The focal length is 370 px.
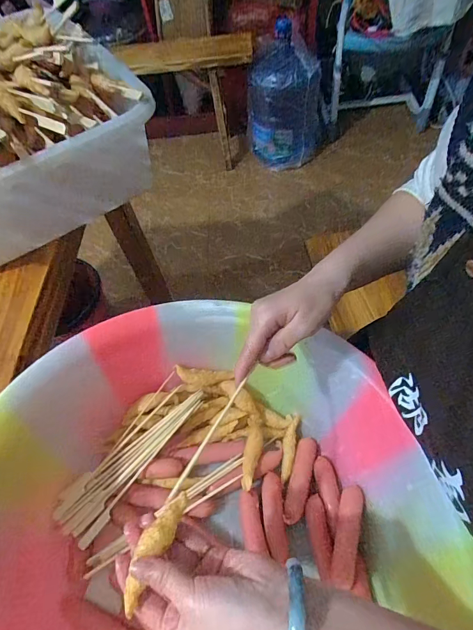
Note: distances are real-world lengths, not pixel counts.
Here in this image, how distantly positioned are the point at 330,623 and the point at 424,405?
6.65 inches

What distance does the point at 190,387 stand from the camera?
48.4cm

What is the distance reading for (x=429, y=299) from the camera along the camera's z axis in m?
0.28

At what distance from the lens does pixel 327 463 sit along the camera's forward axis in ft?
1.52

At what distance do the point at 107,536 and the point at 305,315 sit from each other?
32.3 cm

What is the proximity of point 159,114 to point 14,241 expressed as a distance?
136.6cm

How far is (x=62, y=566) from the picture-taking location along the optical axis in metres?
0.39

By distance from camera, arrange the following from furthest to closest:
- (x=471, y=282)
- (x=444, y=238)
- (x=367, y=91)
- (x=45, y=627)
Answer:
(x=367, y=91) → (x=45, y=627) → (x=444, y=238) → (x=471, y=282)

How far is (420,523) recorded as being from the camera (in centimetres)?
35.5

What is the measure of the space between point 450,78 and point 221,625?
1766 mm

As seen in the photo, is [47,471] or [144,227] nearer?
[47,471]

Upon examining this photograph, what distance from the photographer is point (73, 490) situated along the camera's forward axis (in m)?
0.42

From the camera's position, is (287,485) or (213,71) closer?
(287,485)

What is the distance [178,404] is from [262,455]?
0.12m

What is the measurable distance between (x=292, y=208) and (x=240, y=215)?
0.674 ft

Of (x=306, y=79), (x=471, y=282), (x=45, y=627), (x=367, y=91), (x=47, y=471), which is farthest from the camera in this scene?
(x=367, y=91)

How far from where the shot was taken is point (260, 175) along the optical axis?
1.43m

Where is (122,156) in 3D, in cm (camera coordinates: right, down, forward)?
(-13.2, -18.3, 43.1)

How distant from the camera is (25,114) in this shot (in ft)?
1.29

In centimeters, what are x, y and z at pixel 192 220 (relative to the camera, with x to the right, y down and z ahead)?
(-16.7, -36.2, 142.2)

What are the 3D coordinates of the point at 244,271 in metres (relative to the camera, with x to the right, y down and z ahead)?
(0.028, -0.153, 1.298)

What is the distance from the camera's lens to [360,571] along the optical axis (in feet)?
1.26

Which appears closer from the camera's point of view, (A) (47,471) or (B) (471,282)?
(B) (471,282)
